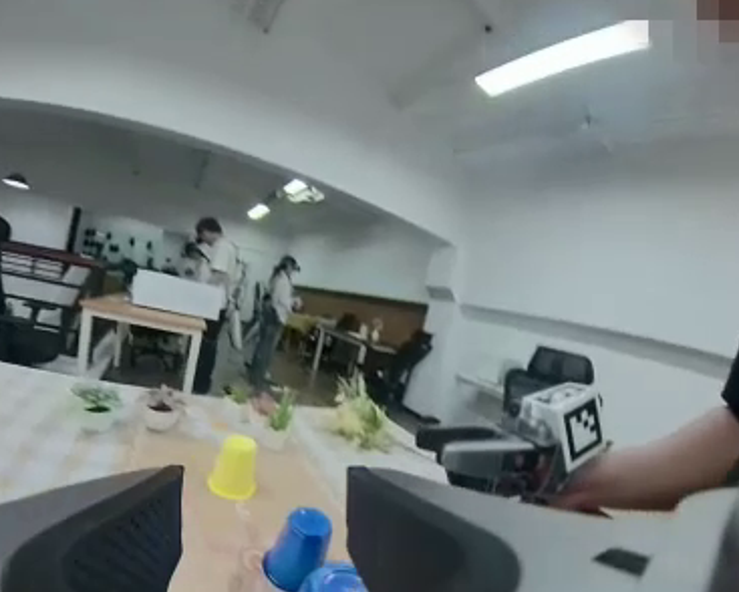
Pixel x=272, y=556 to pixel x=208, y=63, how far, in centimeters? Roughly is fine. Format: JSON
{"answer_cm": 312}
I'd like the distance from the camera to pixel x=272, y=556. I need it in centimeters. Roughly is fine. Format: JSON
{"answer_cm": 25}
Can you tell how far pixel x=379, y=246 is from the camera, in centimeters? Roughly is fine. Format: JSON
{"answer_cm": 514}
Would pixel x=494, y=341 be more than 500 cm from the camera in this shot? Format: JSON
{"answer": false}
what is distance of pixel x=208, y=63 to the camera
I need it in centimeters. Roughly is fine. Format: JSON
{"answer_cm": 201}
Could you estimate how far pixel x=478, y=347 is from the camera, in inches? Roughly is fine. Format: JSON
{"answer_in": 140}
